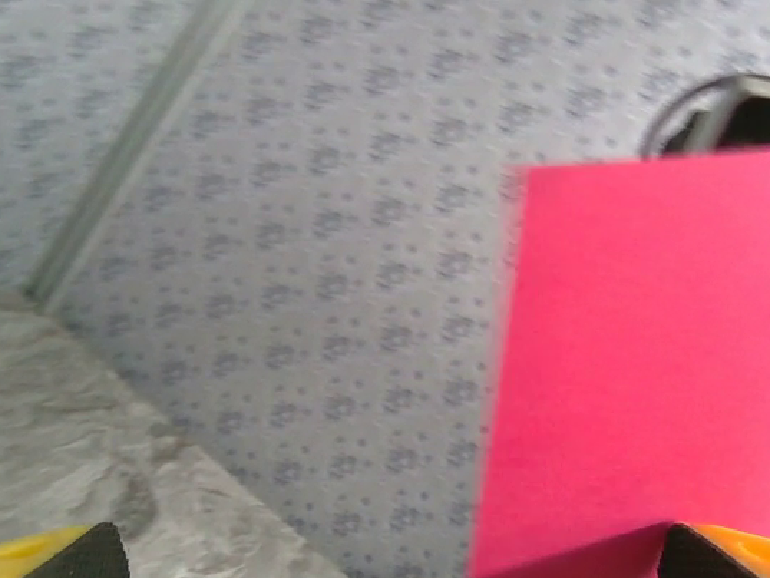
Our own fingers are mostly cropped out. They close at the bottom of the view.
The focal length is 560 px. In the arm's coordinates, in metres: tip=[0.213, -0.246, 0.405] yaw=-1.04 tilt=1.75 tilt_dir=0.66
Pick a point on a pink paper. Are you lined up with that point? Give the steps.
Pink paper: at (668, 383)
Spot straight below the gripper: (392, 556)
Gap right in the image ≈ 0.015 m
Gap up in the image ≈ -0.003 m
Image right, in the arm's axes = (cos(yaw), sin(yaw)) = (cos(-1.04), sin(-1.04)) = (0.506, -0.862)
Image up, in the arm's axes = (-sin(yaw), cos(yaw)) = (0.862, 0.506)
Move = gap right × image right + gap up × image up = 0.015 × (0.506, -0.862) + (-0.003) × (0.862, 0.506) = (0.005, -0.014) m
New position = tip + move = (0.213, -0.246) + (0.005, -0.014) = (0.218, -0.260) m
Distance to move = √(0.005² + (-0.014)²) = 0.015 m
Lined up (within 0.02 m)? 0.015 < 0.02, so yes
